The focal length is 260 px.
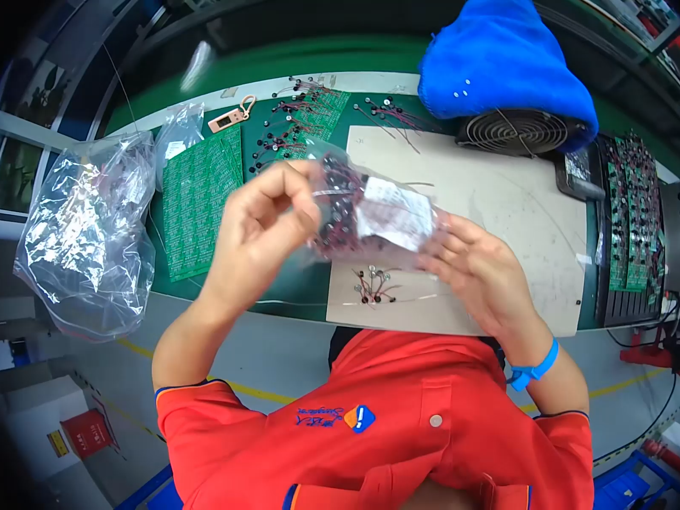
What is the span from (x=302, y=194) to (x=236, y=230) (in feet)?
0.161

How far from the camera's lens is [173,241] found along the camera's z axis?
0.327 m

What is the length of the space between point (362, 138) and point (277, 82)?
16.8 cm

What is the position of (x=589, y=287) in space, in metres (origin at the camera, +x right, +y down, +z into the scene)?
(0.348, 0.043, 0.238)

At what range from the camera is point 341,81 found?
30.5 cm

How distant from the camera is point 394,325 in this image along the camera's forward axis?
0.918 feet

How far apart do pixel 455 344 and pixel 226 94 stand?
20.71 inches

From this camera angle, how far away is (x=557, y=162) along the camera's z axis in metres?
0.245

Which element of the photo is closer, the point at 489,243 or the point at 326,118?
the point at 489,243

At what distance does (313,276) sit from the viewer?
0.321 meters

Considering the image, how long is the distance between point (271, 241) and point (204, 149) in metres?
0.283

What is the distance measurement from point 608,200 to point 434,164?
288 mm

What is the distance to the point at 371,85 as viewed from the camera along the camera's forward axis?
29.7cm

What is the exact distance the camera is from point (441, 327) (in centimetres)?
27.2

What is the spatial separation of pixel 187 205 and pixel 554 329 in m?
0.534

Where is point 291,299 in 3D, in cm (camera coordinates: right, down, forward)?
(-6.1, 5.4, 31.9)

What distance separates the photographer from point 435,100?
0.616 ft

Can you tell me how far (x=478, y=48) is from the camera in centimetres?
15.0

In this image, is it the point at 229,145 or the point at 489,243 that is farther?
the point at 229,145

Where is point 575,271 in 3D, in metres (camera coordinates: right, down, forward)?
(0.313, 0.019, 0.244)
